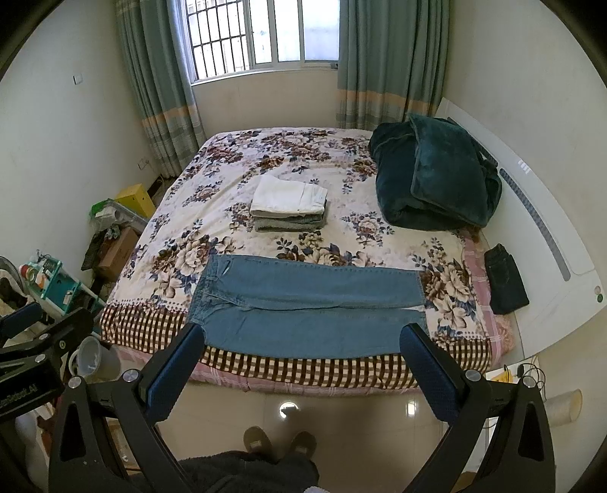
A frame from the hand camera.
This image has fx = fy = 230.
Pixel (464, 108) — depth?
1.174 metres

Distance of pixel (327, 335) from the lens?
0.816 metres

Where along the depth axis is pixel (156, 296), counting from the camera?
0.895 metres

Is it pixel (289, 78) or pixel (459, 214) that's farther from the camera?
Pixel (289, 78)

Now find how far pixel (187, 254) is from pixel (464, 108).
2.095 metres

